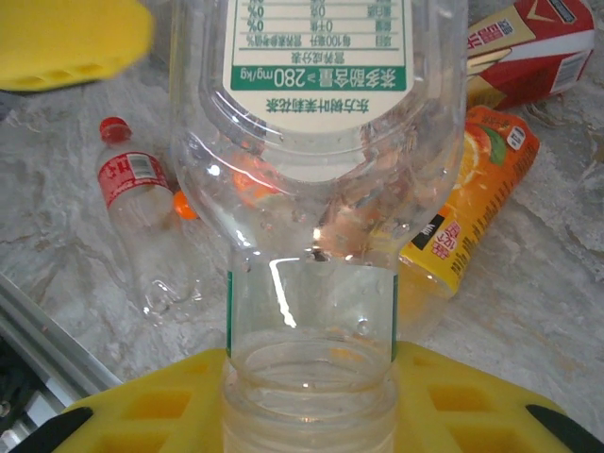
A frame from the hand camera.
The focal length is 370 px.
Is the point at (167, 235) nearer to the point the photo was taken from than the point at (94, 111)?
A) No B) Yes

B

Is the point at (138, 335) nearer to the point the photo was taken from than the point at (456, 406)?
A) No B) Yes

A

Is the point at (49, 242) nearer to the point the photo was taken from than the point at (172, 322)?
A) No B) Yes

A

